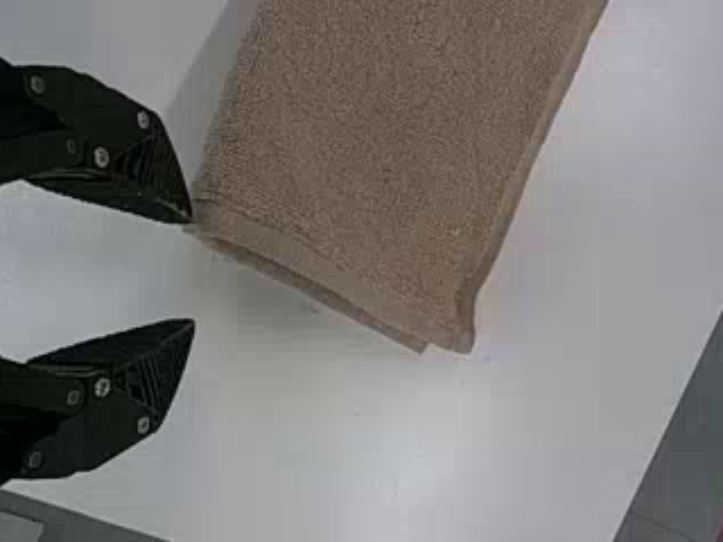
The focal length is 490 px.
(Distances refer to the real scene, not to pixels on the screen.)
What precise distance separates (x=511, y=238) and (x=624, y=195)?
3.43 inches

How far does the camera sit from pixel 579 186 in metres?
0.30

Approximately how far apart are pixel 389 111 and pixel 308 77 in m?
0.04

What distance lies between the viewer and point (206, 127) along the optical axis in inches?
9.07

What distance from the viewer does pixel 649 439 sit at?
13.30 inches

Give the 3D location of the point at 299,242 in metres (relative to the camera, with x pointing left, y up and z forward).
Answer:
(0.029, 0.013, 0.232)

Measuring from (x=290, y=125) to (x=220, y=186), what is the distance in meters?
0.04

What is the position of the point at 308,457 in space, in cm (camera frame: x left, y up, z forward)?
(2.9, -10.0, 26.3)

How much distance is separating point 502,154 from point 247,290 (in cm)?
15.6

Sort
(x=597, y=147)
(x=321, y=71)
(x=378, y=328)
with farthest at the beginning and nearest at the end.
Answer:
(x=597, y=147) > (x=378, y=328) > (x=321, y=71)

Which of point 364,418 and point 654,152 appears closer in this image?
point 364,418

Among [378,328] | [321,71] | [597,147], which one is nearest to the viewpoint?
[321,71]

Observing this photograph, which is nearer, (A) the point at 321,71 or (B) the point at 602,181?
(A) the point at 321,71

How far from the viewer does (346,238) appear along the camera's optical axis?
0.24 m

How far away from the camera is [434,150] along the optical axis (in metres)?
0.26

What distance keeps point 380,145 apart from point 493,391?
0.524 ft

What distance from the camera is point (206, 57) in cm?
22.7

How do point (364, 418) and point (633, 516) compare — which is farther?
point (633, 516)

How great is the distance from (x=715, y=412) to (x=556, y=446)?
1595 mm

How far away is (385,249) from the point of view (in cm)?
25.2

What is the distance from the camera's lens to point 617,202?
0.31 m

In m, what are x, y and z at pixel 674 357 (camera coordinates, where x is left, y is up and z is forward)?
(-0.216, -0.060, 0.337)

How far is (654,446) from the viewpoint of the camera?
0.34 m
